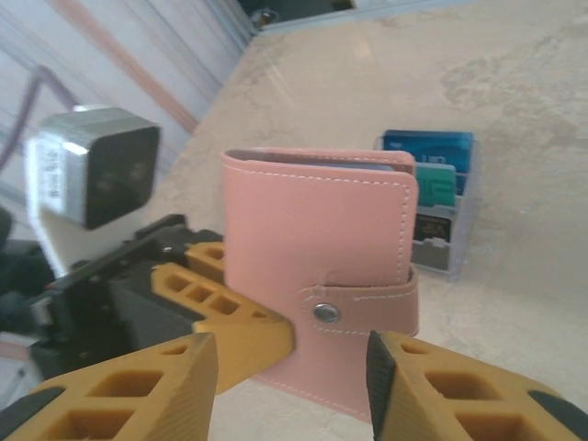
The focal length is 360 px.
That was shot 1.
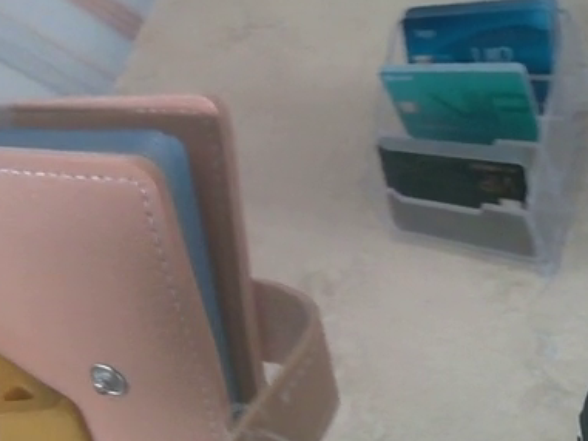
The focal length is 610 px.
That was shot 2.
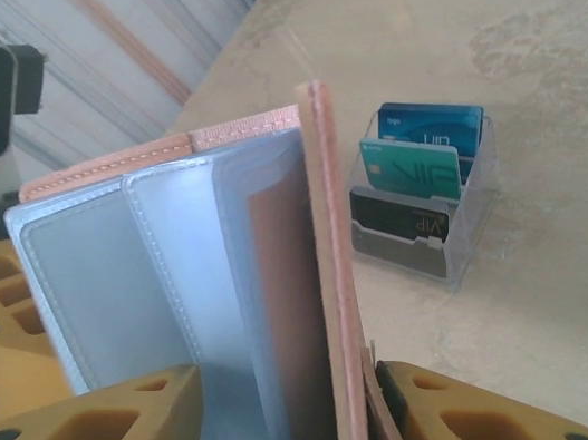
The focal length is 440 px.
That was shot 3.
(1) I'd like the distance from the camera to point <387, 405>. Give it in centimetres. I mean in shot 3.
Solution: That's 7.7 cm.
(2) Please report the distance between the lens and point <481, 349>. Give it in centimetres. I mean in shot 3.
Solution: Roughly 30.7 cm from the viewpoint.
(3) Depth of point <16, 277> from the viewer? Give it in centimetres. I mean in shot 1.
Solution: Point <16, 277> sits about 19.2 cm away.
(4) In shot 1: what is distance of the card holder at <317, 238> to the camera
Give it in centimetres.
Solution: It's roughly 13.0 cm from the lens.
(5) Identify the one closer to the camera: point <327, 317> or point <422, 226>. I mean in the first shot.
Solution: Pretty sure it's point <327, 317>.
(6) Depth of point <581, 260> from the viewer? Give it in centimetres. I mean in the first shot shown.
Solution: Roughly 30.1 cm.
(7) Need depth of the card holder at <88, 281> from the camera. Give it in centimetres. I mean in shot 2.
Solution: 11.5 cm.
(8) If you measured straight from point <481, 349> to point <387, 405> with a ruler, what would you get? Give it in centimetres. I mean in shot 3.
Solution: The distance is about 26.3 cm.
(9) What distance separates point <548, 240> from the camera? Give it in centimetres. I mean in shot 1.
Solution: Estimated at 32.0 cm.
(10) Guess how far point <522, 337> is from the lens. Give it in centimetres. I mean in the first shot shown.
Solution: Somewhere near 29.6 cm.
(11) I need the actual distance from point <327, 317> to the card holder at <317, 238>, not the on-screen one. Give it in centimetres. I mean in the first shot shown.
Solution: It comes to 3.2 cm.
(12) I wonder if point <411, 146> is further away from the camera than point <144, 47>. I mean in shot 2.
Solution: no
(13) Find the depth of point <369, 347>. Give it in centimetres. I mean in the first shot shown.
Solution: Estimated at 9.3 cm.
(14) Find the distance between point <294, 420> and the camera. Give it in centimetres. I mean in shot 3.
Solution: Approximately 9.0 cm.
